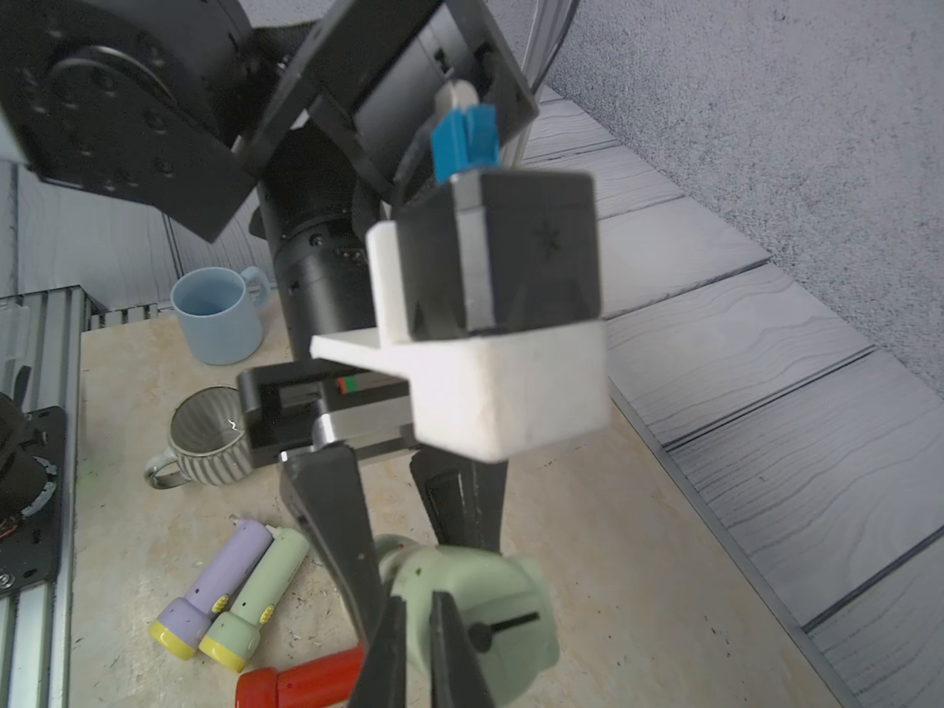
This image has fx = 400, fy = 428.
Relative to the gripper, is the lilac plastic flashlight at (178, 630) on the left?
yes
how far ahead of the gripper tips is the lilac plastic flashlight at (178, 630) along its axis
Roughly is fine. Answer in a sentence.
The axial distance from the jaws to the lilac plastic flashlight at (178, 630) is 159 mm.
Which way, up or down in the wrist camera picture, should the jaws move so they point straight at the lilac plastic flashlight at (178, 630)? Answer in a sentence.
In my own camera frame, to point at the lilac plastic flashlight at (178, 630) I have to go down.
